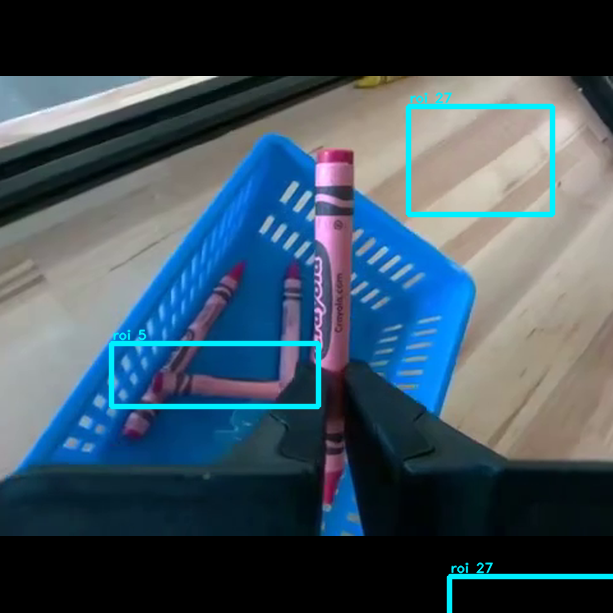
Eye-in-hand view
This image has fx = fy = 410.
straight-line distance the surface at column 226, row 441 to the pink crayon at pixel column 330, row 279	11.6 cm.
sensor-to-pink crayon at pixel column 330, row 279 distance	9.1 cm.
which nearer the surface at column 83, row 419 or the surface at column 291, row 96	The surface at column 83, row 419.
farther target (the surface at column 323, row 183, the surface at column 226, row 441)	The surface at column 226, row 441.
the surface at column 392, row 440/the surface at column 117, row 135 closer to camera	The surface at column 392, row 440.
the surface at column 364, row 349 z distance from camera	21.5 cm.
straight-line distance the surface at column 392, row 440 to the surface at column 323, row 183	5.3 cm.
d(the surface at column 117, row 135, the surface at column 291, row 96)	10.6 cm.
